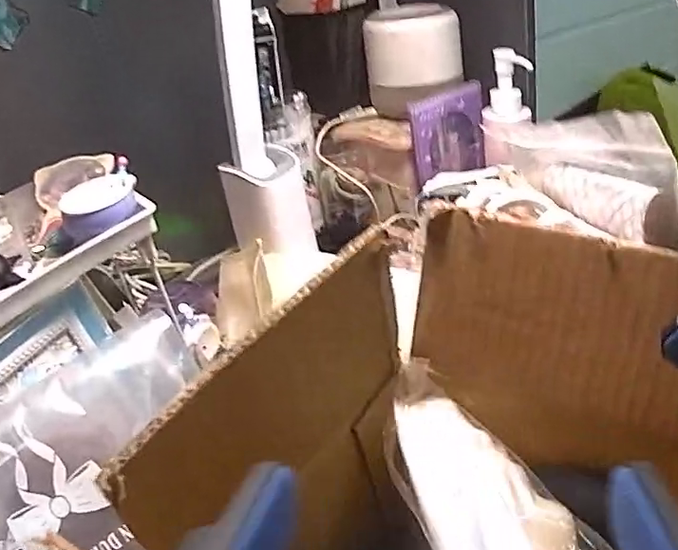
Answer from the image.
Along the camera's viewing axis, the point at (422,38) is 48.1 cm out.
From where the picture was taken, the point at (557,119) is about 76.0 cm away.
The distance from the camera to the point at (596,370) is 19.8 cm.
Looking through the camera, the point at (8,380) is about 29.6 cm away.
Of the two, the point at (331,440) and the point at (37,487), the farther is the point at (37,487).
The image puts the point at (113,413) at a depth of 30.8 cm.
